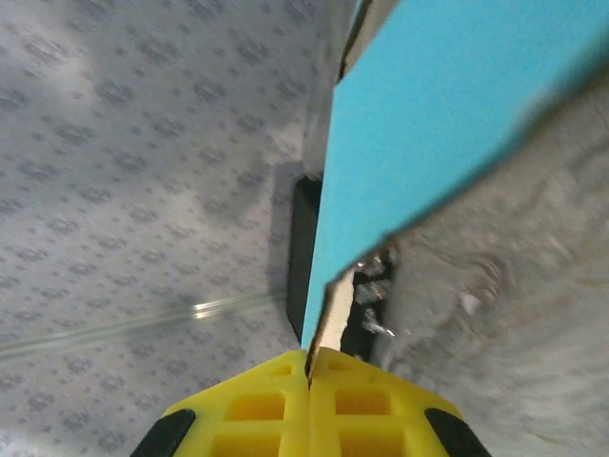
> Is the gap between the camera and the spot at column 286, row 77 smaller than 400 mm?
No.
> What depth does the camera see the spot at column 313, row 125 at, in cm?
Around 61.7 cm.
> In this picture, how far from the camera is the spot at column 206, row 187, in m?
Around 0.679 m.
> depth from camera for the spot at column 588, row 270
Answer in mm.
Around 231 mm.
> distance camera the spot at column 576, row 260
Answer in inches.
Around 9.3 in.
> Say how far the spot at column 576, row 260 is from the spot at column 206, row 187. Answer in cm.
Around 57.6 cm.
